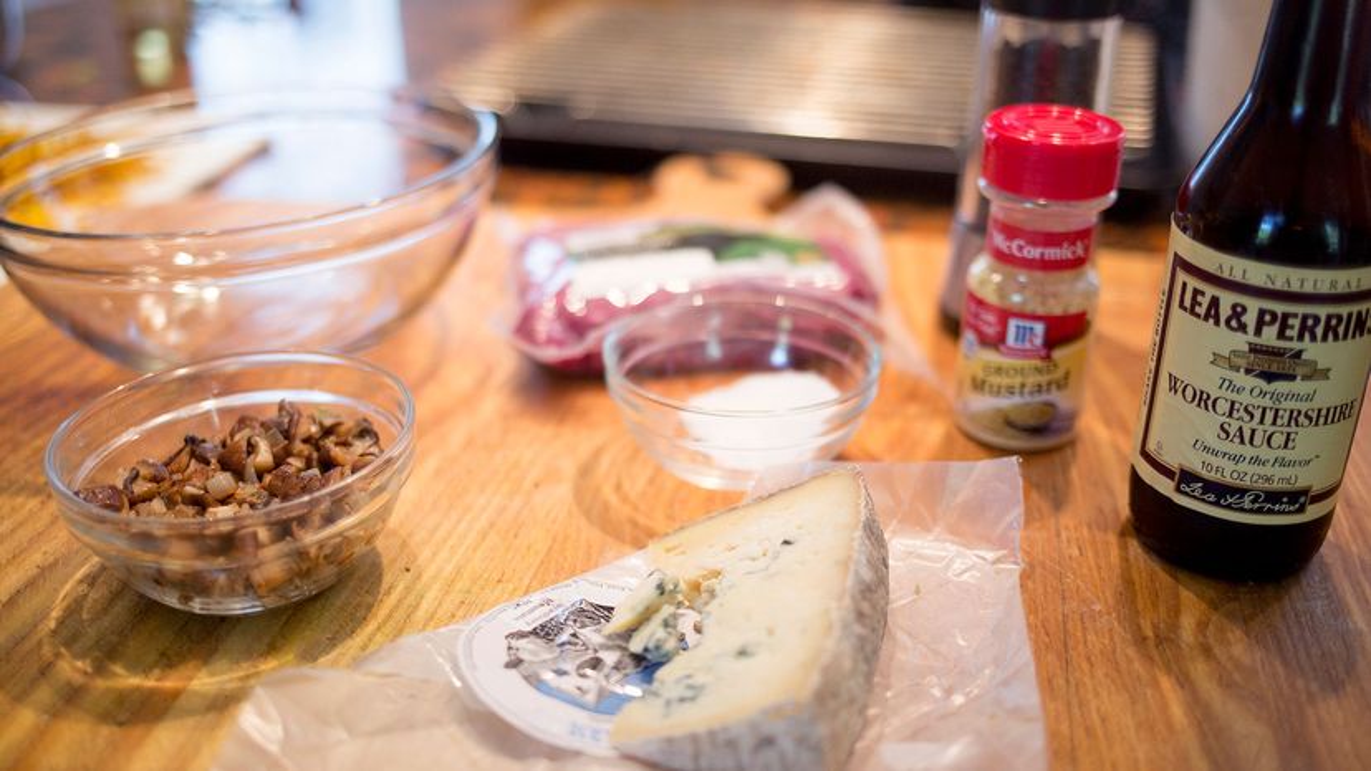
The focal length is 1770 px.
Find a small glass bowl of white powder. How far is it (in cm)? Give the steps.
Position in the image: (742, 383)
Edges: (610, 389), (878, 373)
Size in pixels = √((878 − 610)² + (389 − 373)²) = 268 px
Physical size ≈ 9.3 cm
Depth = focal length × physical size ÷ size in pixels = 1770 × 9.3 ÷ 268 = 61.4 cm
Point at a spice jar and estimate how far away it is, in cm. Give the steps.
Position in the image: (1034, 273)
Edges: (1010, 449), (1060, 105)
Size in pixels = √((1060 − 1010)² + (449 − 105)²) = 348 px
Physical size ≈ 10.8 cm
Depth = focal length × physical size ÷ size in pixels = 1770 × 10.8 ÷ 348 = 54.9 cm
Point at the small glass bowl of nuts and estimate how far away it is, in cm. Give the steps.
Position in the image: (234, 475)
Edges: (58, 508), (413, 445)
Size in pixels = √((413 − 58)² + (508 − 445)²) = 361 px
Physical size ≈ 10.3 cm
Depth = focal length × physical size ÷ size in pixels = 1770 × 10.3 ÷ 361 = 50.5 cm
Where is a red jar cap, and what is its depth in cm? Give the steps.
Position in the image: (1052, 151)
Edges: (986, 146), (1121, 158)
Size in pixels = √((1121 − 986)² + (158 − 146)²) = 136 px
Physical size ≈ 4.0 cm
Depth = focal length × physical size ÷ size in pixels = 1770 × 4.0 ÷ 136 = 52.1 cm
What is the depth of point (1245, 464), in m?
0.48
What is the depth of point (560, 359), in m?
0.62
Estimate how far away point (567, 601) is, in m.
0.49
